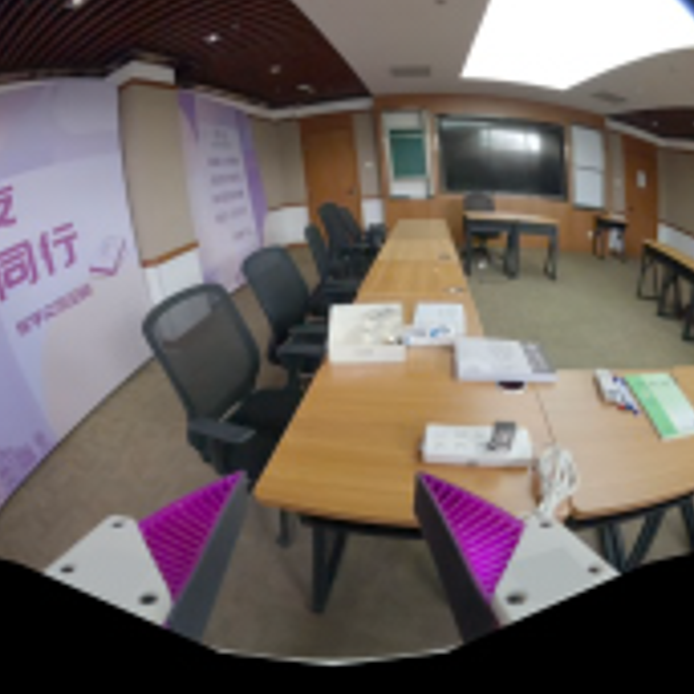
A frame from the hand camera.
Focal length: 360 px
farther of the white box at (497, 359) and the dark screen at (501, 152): dark screen
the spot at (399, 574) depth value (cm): 113
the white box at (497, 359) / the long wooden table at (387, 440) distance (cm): 41
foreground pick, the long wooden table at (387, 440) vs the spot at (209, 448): long wooden table at (387, 440)
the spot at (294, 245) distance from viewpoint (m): 5.86
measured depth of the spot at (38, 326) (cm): 153
